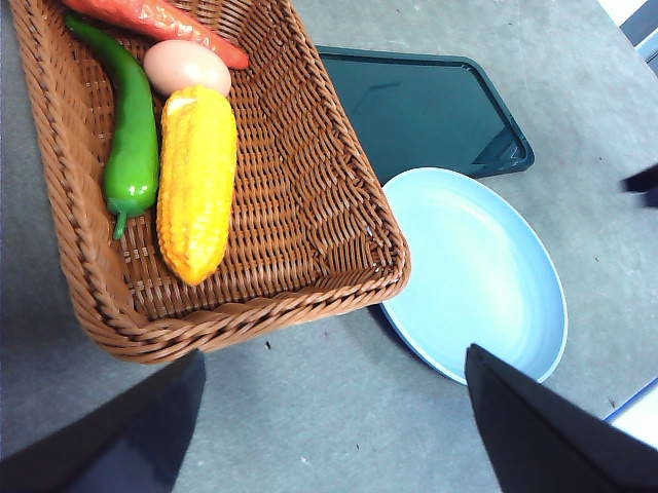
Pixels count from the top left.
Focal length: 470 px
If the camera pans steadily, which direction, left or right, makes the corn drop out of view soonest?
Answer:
Right.
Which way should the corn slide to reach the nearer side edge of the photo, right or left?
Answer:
Left.
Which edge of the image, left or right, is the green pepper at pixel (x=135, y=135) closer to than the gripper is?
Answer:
Left.
